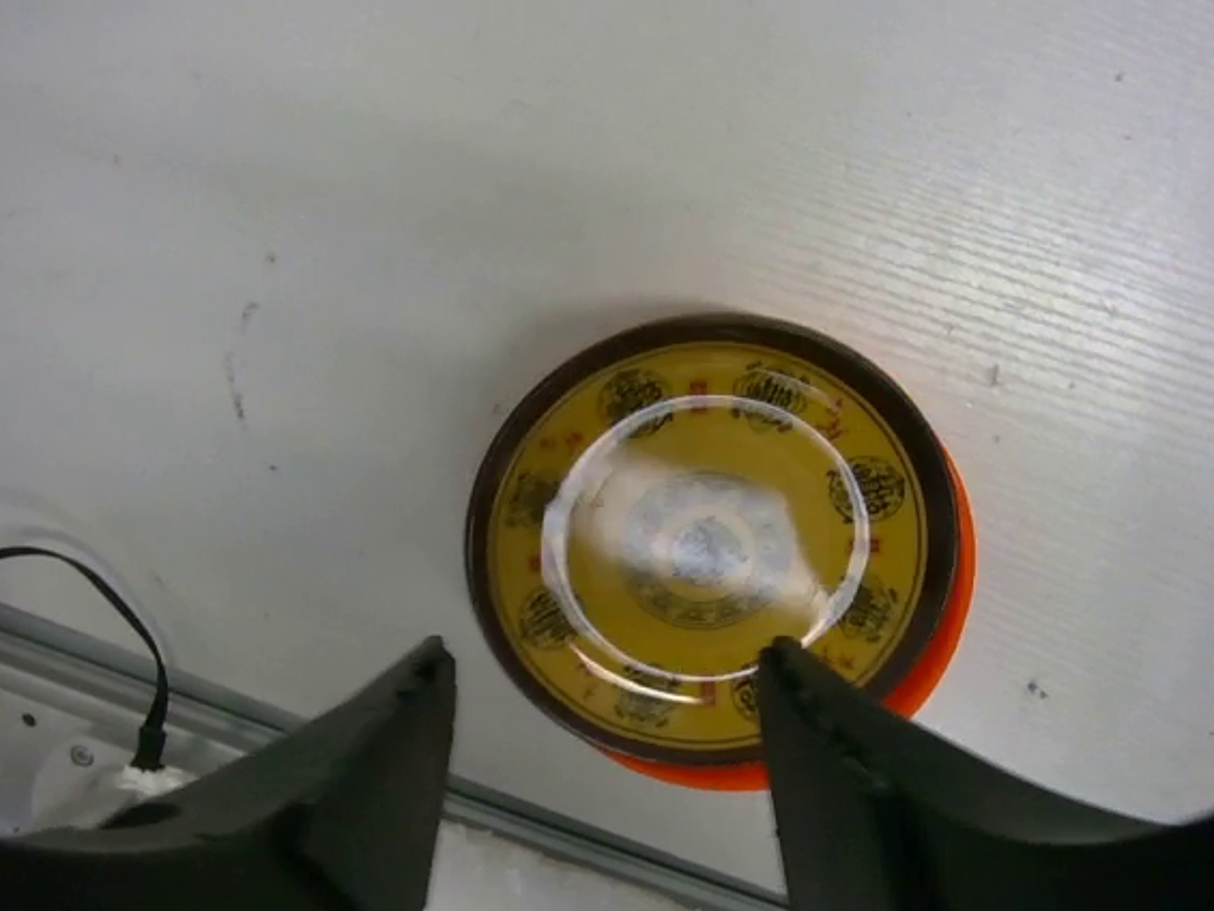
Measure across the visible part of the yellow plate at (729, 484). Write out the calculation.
Actual size ≈ 13.9 cm
Edges: (493, 644), (928, 427)
Size in pixels = √((928 - 493)² + (644 - 427)²) = 486 px
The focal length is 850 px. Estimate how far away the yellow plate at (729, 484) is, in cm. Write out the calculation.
Distance from the camera = focal length × actual size / size in pixels = 850 × 13.9 / 486 = 24.3 cm
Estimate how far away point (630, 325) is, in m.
0.270
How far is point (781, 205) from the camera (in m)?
0.253
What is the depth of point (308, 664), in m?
0.324
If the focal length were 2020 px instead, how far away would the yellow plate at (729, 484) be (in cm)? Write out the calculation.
Distance from the camera = focal length × actual size / size in pixels = 2020 × 13.9 / 486 = 57.8 cm
